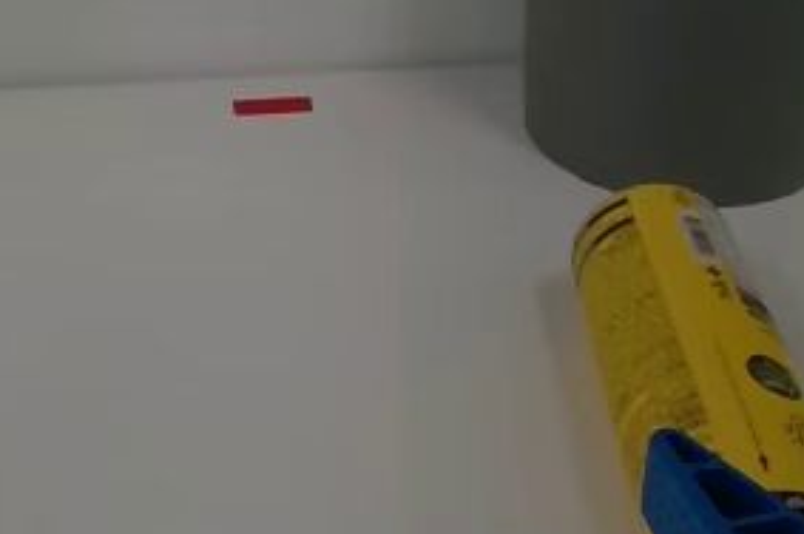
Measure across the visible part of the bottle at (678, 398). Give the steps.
True size ≈ 6.1 cm
Opposite edges: (615, 429), (784, 349)
Size in the image = √((784 − 615)² + (429 − 349)²) = 187 px
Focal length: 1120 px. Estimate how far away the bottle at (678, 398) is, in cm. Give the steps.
Depth = focal length × true size ÷ size in the image = 1120 × 6.1 ÷ 187 = 36.5 cm
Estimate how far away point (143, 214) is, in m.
0.565
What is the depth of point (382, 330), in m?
0.475
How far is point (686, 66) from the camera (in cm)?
50.9
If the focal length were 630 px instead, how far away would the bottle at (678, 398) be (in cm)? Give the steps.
Depth = focal length × true size ÷ size in the image = 630 × 6.1 ÷ 187 = 20.6 cm
